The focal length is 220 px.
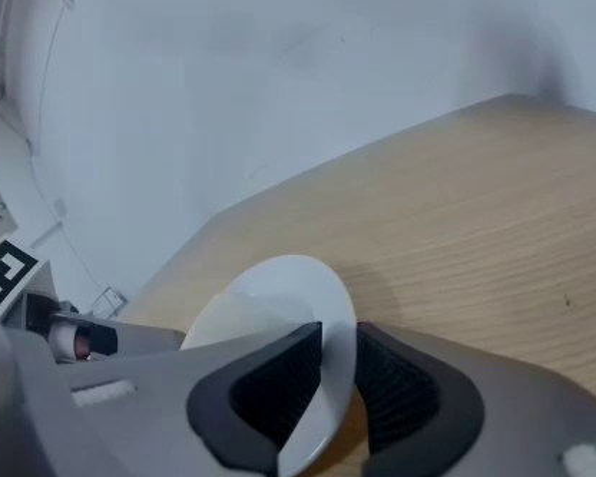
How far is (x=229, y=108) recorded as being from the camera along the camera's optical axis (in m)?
0.56

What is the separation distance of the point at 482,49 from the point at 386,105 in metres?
0.27

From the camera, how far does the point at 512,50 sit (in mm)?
229

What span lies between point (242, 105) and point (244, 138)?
0.09m

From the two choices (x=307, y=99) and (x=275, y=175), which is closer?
(x=307, y=99)

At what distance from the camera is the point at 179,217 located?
0.89 metres

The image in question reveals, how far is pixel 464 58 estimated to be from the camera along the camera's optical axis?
296 mm

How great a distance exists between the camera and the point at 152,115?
65.7 centimetres

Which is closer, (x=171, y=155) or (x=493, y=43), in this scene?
(x=493, y=43)

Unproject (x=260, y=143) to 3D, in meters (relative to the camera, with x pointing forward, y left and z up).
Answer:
(0.602, 0.117, 0.270)

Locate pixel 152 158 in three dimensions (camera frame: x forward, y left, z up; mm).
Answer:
(766, 576, 295)

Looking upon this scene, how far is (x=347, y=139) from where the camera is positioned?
512mm

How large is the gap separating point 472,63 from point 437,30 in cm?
11.0

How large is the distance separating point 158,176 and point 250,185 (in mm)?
430

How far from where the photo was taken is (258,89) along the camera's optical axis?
0.51 meters

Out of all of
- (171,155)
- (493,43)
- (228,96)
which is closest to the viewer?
(493,43)

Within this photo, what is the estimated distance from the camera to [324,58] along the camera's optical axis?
1.370ft

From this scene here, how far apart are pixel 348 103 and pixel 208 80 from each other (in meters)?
0.41

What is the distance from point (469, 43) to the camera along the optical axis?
0.27 m

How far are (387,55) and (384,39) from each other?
0.04 m

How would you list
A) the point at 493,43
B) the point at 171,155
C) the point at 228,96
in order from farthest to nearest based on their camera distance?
the point at 171,155 > the point at 228,96 > the point at 493,43

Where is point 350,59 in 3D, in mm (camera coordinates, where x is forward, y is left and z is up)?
(400, -104, 417)

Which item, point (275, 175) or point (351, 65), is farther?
point (275, 175)
